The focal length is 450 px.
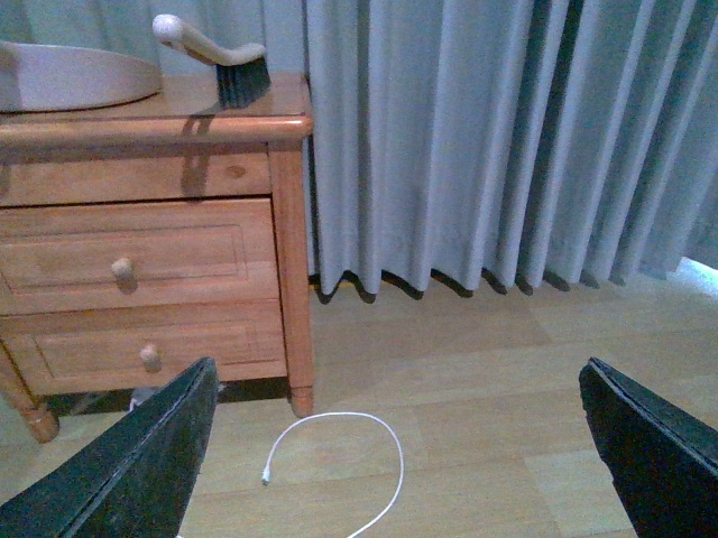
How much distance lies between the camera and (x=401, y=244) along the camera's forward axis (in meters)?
0.96

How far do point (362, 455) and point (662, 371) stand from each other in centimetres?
66.8

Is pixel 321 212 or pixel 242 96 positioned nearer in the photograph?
pixel 242 96

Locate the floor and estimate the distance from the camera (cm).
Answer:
[484, 335], 101.1 cm

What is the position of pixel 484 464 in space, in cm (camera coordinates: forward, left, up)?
(71.8, -20.2, -30.8)

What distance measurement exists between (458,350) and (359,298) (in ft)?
0.92

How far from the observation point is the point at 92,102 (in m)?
0.52

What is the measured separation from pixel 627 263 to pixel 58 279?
1.12 m

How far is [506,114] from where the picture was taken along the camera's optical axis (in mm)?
833

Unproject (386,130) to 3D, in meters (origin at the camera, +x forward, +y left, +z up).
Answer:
(0.849, -0.053, 0.274)

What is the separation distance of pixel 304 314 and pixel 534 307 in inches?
26.83

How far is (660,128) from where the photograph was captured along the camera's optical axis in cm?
89.1

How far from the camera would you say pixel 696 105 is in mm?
889

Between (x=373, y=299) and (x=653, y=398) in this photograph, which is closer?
(x=653, y=398)

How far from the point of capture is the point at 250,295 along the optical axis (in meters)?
0.61

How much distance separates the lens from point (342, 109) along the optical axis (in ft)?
2.68

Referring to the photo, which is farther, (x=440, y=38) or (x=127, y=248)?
(x=440, y=38)

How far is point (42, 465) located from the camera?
2.246 feet
